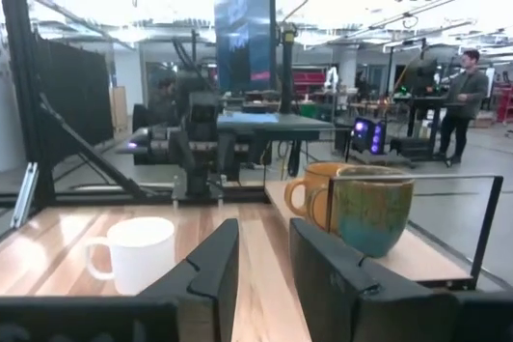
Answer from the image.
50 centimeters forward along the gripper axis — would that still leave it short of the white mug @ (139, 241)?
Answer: no
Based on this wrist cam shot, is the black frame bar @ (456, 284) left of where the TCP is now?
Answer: no
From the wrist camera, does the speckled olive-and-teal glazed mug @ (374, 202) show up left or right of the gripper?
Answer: Confirmed: right.
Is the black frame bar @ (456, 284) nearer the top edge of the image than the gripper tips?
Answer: No.
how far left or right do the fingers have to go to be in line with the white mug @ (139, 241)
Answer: 13.3 centimeters left or so.
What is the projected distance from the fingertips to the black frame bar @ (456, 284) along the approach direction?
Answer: Estimated 23.1 centimeters.
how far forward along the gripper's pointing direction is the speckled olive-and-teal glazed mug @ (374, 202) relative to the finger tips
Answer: About 27.3 centimeters along the axis.
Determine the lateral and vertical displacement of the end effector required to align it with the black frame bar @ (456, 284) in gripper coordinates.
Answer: Go 27.8 centimeters right and 21.7 centimeters down.
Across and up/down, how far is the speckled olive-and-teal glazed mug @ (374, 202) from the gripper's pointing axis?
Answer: Move 17.3 centimeters right and 12.0 centimeters down.
